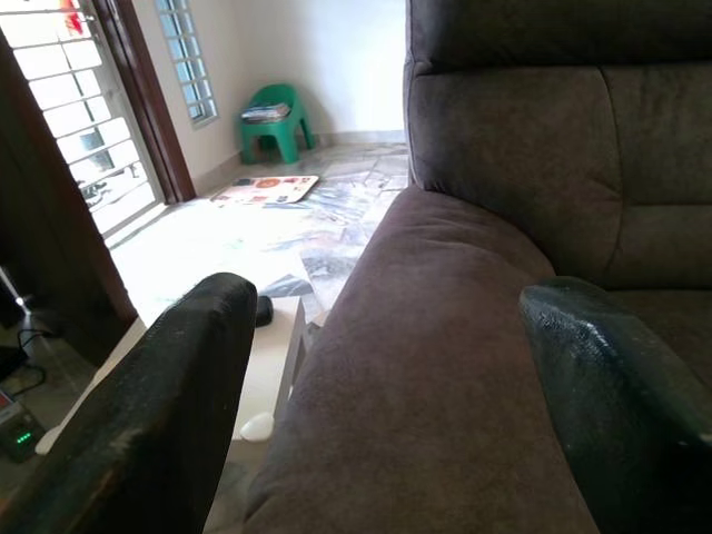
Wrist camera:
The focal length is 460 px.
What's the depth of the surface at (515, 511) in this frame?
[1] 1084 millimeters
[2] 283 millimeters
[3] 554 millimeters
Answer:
2
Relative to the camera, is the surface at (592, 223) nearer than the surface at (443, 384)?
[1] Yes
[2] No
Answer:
2
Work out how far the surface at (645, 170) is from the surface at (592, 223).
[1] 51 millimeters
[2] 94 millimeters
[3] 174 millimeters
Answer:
2
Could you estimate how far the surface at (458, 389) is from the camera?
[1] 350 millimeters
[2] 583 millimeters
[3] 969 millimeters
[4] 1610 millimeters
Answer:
1
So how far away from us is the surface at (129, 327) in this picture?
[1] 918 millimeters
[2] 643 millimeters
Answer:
1
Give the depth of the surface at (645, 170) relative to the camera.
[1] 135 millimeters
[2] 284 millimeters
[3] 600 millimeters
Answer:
3
